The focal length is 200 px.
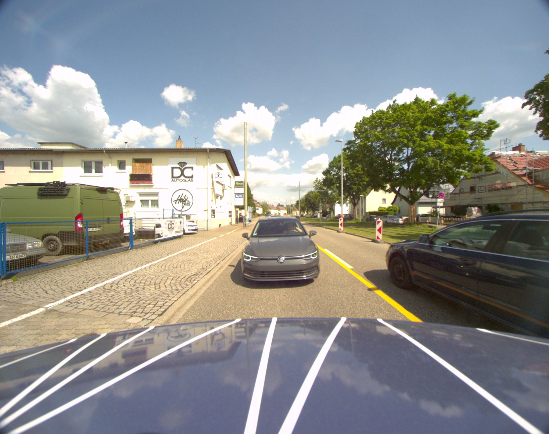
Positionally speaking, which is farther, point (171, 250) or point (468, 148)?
point (468, 148)

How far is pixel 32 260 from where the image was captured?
5339 mm

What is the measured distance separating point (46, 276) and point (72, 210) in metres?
2.59

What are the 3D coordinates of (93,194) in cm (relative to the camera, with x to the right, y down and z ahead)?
(-684, -84, 774)

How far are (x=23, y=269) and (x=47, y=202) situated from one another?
8.60 feet

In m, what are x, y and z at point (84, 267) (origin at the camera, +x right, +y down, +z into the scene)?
(-5.82, 1.54, 6.29)

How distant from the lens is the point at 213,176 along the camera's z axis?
1842 cm

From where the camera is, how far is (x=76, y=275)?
544 centimetres

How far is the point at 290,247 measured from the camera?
4.70 metres

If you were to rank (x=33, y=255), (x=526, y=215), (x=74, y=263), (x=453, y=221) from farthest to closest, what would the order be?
1. (x=453, y=221)
2. (x=526, y=215)
3. (x=74, y=263)
4. (x=33, y=255)

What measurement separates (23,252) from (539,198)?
3984 centimetres

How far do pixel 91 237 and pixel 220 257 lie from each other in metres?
4.10

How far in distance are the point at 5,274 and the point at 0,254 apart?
0.46 metres

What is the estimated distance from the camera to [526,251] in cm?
209

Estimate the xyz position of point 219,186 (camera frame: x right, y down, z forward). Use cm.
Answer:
(-564, -313, 2086)

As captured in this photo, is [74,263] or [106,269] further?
[74,263]

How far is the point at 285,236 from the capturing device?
626 centimetres

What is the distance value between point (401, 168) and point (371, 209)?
37.1m

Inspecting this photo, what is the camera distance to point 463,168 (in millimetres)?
22192

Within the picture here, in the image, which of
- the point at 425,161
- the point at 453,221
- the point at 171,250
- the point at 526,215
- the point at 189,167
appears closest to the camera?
the point at 171,250

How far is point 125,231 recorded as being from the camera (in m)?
10.3

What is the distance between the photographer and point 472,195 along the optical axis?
30233 mm
